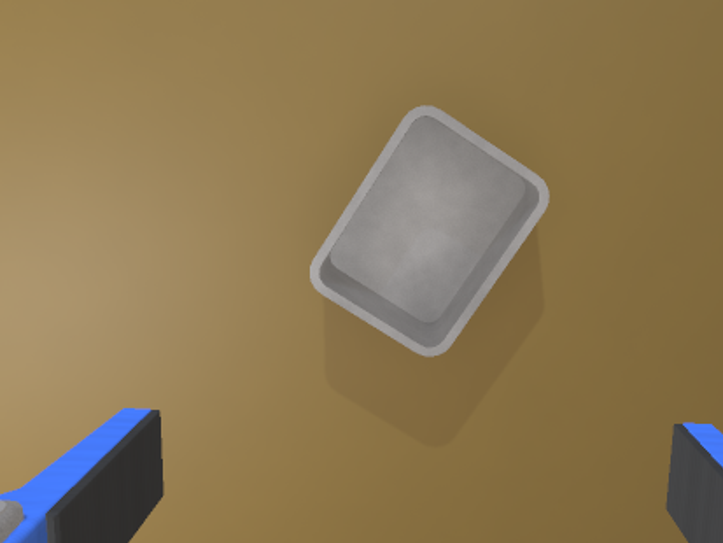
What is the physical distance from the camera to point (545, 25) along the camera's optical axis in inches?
14.95

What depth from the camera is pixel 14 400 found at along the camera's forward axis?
18.88 inches

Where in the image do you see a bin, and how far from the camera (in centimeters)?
[429, 232], 41.7 centimeters

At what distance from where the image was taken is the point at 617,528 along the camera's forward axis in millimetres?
463

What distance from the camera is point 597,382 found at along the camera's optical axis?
43.6 cm

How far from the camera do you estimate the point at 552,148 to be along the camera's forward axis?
1.307ft

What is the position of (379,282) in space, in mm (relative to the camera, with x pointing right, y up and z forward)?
(14, -7, 429)

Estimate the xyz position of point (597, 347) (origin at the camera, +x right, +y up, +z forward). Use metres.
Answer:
(0.173, -0.055, 0.429)

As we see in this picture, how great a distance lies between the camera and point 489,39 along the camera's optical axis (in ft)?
1.264

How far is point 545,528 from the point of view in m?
0.468

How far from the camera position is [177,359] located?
0.460 metres
